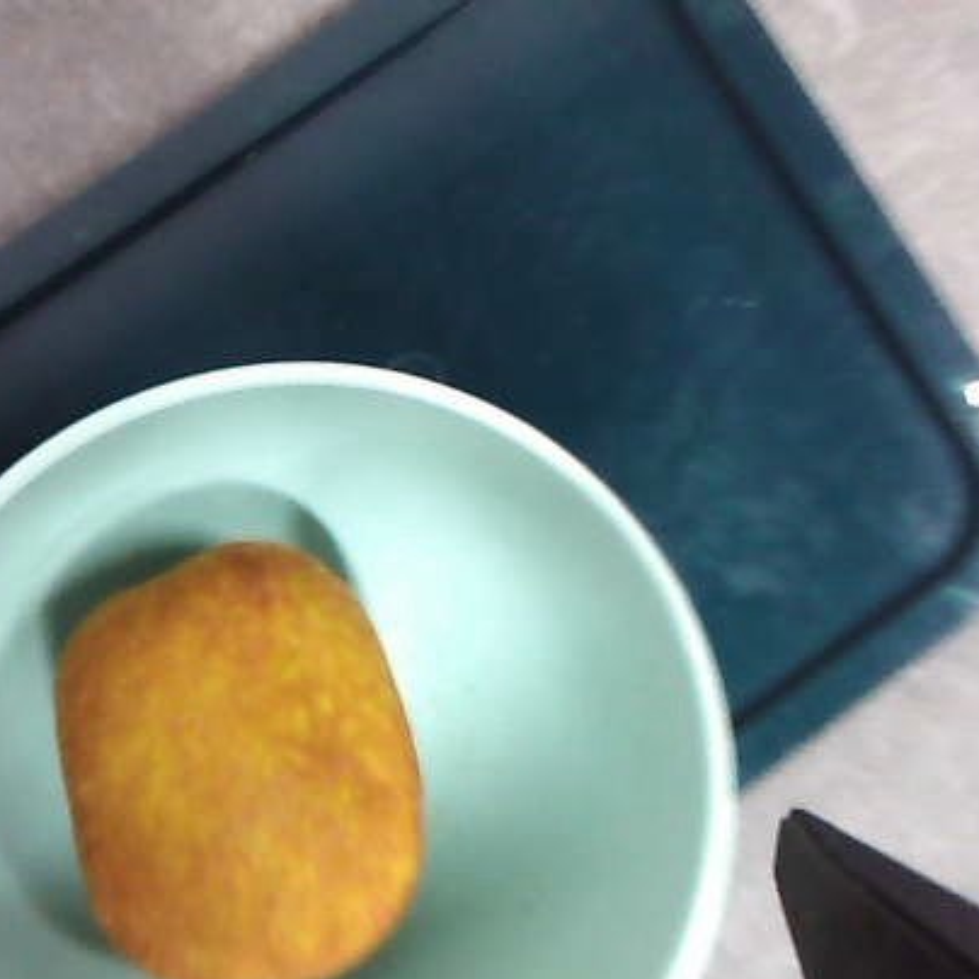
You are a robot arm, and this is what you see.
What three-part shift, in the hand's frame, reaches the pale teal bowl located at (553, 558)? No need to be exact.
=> Right: 3 centimetres; up: 1 centimetre; forward: 6 centimetres.
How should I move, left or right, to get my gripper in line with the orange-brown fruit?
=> Left.
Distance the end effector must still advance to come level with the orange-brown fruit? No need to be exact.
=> 4 centimetres.
